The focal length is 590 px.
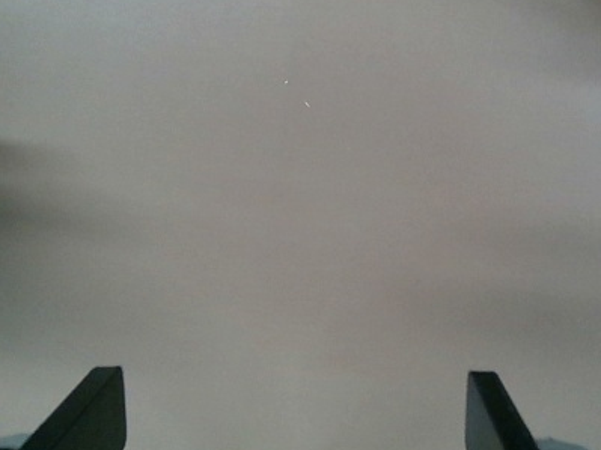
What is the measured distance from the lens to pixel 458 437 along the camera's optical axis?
26.62 inches

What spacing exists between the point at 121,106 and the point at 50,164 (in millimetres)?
102

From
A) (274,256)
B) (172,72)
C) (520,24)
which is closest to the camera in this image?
(520,24)

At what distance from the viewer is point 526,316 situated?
24.65 inches

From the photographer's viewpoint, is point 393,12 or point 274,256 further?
point 274,256

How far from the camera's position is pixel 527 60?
549 mm

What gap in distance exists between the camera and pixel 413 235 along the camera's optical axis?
0.613 metres

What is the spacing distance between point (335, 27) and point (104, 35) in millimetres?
232

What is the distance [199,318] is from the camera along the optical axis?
664mm

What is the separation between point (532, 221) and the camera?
595mm

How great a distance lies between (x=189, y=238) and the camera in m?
0.638

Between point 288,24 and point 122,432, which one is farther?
point 288,24

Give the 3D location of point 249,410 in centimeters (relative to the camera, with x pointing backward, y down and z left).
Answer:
(-69.2, 21.1, 5.7)

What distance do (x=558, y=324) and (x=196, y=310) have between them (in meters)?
0.395

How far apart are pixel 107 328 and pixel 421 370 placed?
0.354 meters

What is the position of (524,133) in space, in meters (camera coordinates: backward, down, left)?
(-0.570, -0.093, -0.227)

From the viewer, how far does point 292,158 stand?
0.602m

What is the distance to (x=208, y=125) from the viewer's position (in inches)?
23.64

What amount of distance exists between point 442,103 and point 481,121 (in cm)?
4.4

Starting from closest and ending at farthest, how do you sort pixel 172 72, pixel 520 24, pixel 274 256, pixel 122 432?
1. pixel 122 432
2. pixel 520 24
3. pixel 172 72
4. pixel 274 256

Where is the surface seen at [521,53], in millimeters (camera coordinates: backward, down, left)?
(-547, -169, -218)

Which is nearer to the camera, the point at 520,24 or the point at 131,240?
the point at 520,24

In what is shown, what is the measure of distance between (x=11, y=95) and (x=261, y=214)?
286 millimetres
